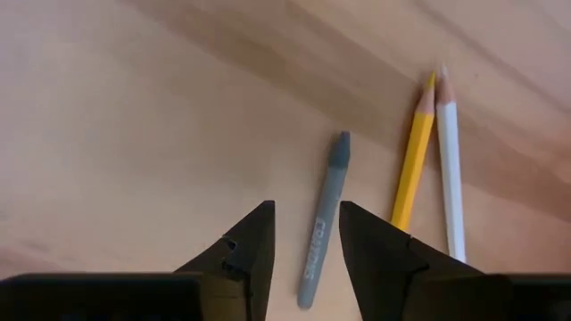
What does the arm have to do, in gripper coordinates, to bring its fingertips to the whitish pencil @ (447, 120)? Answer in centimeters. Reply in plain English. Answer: The fingertips will meet the whitish pencil @ (447, 120) after a gripper-frame move of 5.6cm right, 3.0cm up and 1.9cm forward.
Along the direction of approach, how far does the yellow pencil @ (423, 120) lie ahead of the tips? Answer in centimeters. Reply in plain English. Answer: Moving straight along its axis, the tool tip reaches the level of the yellow pencil @ (423, 120) after 1.8cm.
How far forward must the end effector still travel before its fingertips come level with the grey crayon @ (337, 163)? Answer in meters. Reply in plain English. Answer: To be level with the grey crayon @ (337, 163), the gripper must still advance 0.015m.
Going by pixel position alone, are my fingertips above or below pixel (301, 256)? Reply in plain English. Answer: In the picture, the fingertips are above pixel (301, 256).
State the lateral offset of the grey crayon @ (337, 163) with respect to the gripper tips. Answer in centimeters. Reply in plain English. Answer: To line the gripper up with the grey crayon @ (337, 163), it needs to move 1.2cm right.
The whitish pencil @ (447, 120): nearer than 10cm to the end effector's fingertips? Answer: yes
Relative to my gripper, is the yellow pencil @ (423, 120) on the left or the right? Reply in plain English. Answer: To grasp the yellow pencil @ (423, 120), the jaws have to slide right.
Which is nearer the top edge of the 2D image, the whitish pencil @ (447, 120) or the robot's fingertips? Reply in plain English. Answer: The whitish pencil @ (447, 120) is closer to the top edge than the robot's fingertips.
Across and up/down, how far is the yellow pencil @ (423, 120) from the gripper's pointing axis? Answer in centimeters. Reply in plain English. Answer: To center the yellow pencil @ (423, 120) on the tool axis, the gripper moves 4.5cm right and 3.1cm up.
